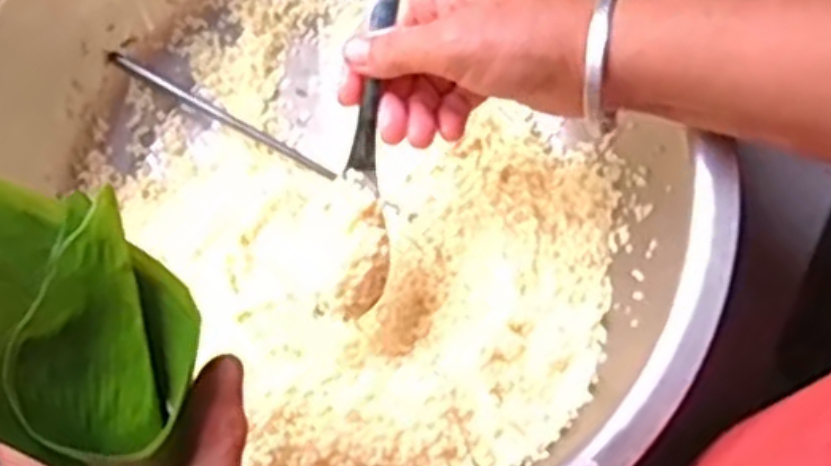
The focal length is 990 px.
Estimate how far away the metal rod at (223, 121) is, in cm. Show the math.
Edge pixels: (107, 55), (332, 181)
Physical size ≈ 14.0 cm
Apparent size = √((332 − 107)² + (181 − 55)²) = 258 px
Depth = focal length × physical size ÷ apparent size = 990 × 14.0 ÷ 258 = 53.7 cm
